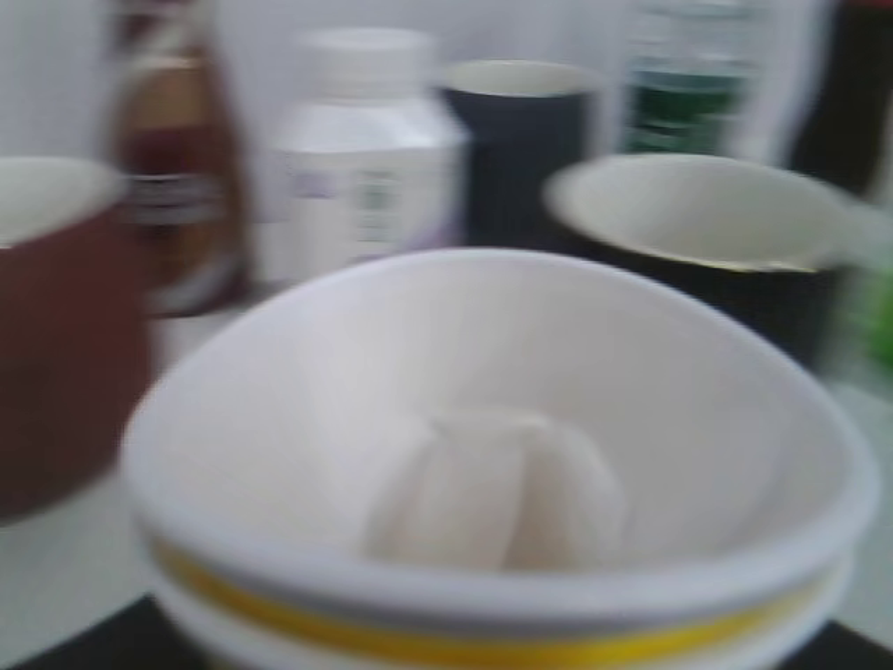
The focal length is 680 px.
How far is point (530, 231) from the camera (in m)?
0.328
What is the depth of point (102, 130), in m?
0.265
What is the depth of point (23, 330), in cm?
17.5
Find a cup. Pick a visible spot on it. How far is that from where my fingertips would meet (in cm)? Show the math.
Where the fingertips would meet: pixel (462, 514), depth ~ 12.0 cm
Cup: pixel (73, 321), depth ~ 18.6 cm
Forward = object depth - fingertip depth = 18.6 - 12.0 = 6.6 cm
Right of the fingertips ~ -10.3 cm
Down from the fingertips ~ -3.3 cm
Total distance = sqrt(forward**2 + right**2 + down**2) = sqrt(6.6**2 + (-10.3)**2 + (-3.3)**2) = 12.7 cm
